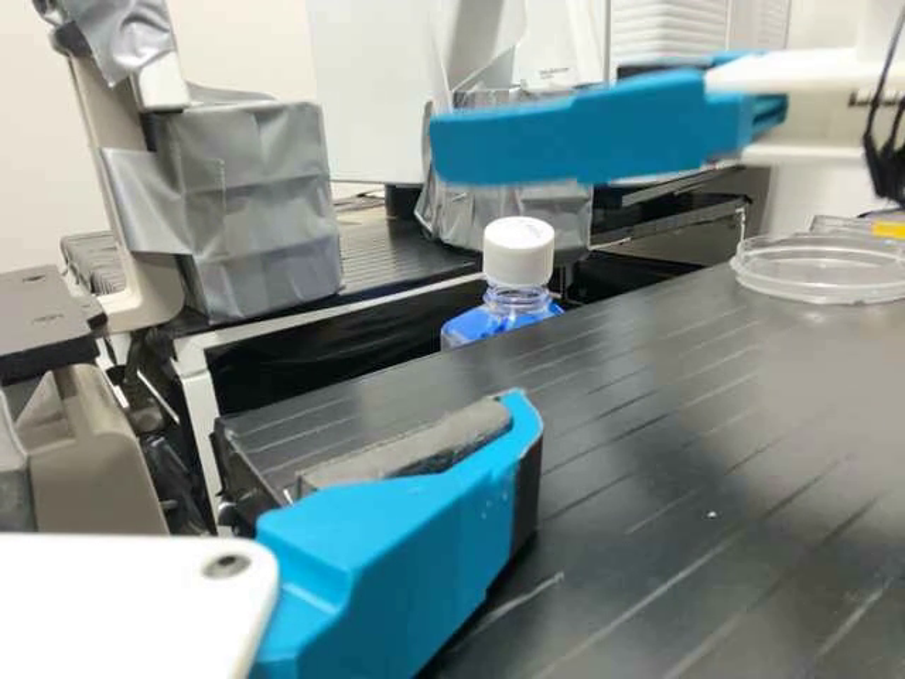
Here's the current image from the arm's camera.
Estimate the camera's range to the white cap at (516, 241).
337 mm
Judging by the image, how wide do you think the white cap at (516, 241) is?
39 mm
